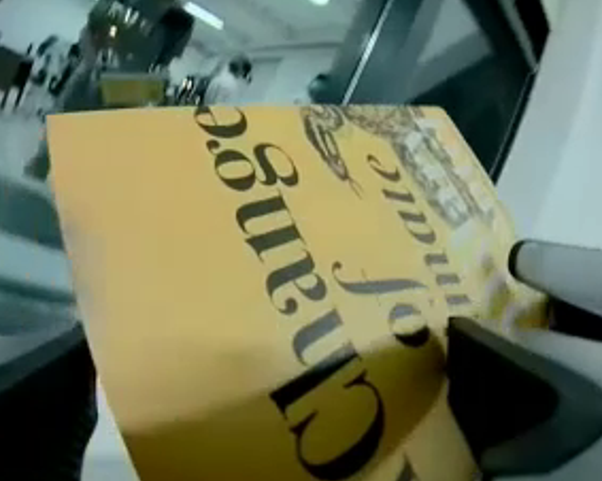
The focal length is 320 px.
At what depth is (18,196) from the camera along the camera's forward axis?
845mm

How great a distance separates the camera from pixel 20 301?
60.3 centimetres

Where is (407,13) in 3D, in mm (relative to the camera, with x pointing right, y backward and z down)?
(304, -712, -600)

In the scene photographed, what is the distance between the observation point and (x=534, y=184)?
1232 millimetres

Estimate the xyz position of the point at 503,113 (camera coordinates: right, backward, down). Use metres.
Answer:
(0.925, -1.247, -0.531)

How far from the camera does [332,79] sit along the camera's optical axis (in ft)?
2.863

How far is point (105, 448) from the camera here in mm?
494

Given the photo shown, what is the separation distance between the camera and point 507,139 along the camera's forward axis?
1.311 metres

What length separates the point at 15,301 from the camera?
0.593 m

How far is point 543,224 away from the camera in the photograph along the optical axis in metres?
1.260

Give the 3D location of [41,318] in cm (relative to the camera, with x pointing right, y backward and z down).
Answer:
(-57.7, -60.7, 20.3)

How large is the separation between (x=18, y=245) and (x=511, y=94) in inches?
79.30

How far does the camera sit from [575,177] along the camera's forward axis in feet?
4.150
